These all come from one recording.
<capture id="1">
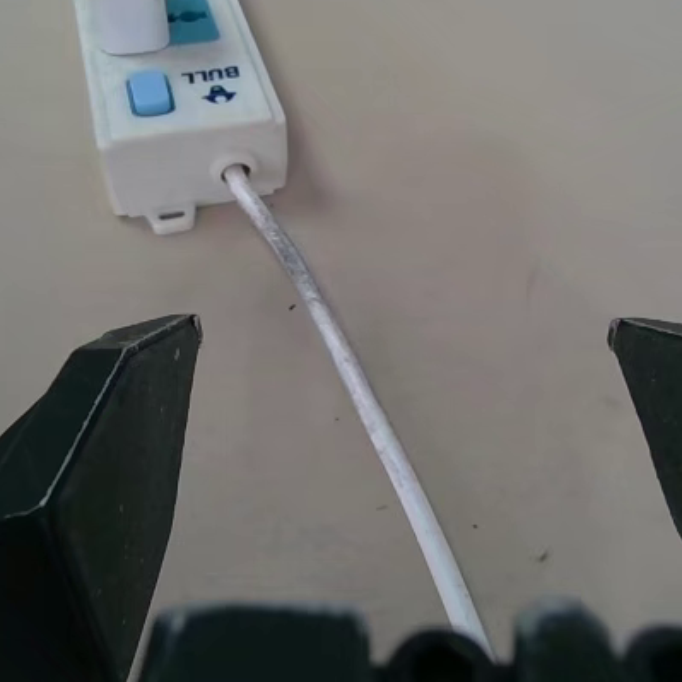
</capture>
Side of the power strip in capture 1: left.
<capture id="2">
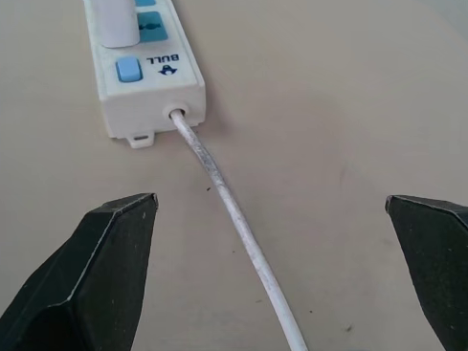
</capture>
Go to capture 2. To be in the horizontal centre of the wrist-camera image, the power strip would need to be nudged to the right.
